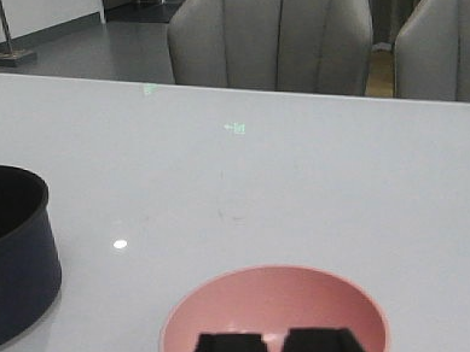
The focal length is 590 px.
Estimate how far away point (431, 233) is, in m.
0.546
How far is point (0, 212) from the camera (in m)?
0.531
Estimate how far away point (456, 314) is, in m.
0.443
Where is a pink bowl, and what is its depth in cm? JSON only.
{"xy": [268, 300], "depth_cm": 41.0}
